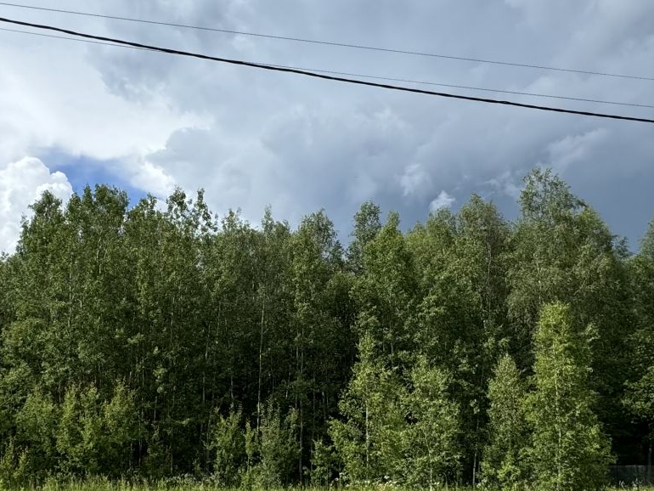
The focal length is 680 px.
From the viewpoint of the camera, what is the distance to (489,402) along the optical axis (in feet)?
102

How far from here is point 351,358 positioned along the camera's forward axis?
35772 millimetres

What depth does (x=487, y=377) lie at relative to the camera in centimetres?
3413

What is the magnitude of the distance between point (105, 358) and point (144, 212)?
7.89 metres

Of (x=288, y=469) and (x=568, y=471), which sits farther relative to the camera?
(x=288, y=469)

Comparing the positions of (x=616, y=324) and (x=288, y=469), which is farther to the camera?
(x=616, y=324)

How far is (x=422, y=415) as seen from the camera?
2389 cm

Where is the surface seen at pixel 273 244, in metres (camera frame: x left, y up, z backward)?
(2.96, -0.21, -37.16)

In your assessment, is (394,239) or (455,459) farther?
(394,239)

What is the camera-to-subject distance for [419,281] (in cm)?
3515

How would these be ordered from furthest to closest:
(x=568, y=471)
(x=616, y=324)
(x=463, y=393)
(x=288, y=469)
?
1. (x=616, y=324)
2. (x=463, y=393)
3. (x=288, y=469)
4. (x=568, y=471)

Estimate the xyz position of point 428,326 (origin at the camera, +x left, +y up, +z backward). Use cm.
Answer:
(-490, -422, -3360)

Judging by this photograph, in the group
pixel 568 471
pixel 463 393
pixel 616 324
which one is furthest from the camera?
pixel 616 324

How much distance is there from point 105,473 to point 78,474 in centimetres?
107

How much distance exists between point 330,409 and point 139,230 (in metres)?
13.1

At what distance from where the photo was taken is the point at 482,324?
36.1 meters

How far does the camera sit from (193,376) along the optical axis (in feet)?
104

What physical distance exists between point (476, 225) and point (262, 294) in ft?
46.9

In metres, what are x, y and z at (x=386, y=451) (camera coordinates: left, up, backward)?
(-2.12, -7.56, -23.98)

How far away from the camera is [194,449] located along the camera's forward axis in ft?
99.5

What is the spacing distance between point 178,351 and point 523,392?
15438 mm

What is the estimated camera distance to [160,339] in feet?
101

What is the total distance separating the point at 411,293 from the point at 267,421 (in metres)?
11.7
